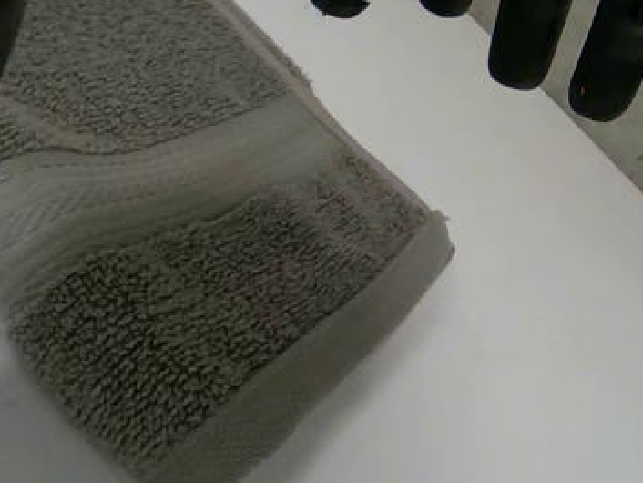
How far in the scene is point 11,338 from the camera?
18.3cm

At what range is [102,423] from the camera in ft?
0.603

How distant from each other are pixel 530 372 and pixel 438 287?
0.056 m

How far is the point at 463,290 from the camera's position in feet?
1.080

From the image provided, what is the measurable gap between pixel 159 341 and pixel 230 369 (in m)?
0.024

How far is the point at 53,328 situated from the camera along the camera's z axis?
192mm

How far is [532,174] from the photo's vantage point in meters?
0.487

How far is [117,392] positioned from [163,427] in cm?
1.6

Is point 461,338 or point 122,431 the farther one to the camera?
point 461,338

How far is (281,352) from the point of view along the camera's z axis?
23.6 cm

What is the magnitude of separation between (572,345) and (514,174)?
145 mm

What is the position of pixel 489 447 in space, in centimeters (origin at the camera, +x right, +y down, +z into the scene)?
(6.3, 7.7, 26.7)

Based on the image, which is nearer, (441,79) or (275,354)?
(275,354)

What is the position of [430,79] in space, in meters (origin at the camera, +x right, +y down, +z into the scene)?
(0.075, -0.112, 0.501)

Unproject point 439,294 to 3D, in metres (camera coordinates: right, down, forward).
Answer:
(0.052, 0.023, 0.315)

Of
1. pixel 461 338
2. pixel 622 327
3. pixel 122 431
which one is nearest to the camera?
pixel 122 431

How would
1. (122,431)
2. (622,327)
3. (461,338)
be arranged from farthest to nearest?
(622,327) → (461,338) → (122,431)

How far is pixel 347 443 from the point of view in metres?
0.228

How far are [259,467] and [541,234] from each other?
0.273 meters

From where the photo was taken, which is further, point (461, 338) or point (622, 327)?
point (622, 327)

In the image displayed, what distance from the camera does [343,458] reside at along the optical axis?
224 mm

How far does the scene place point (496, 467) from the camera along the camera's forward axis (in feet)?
0.861
